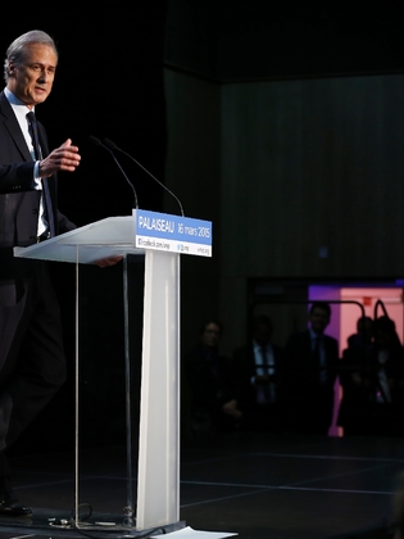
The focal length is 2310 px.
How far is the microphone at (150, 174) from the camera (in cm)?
603.1
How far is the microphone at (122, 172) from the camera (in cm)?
594.9
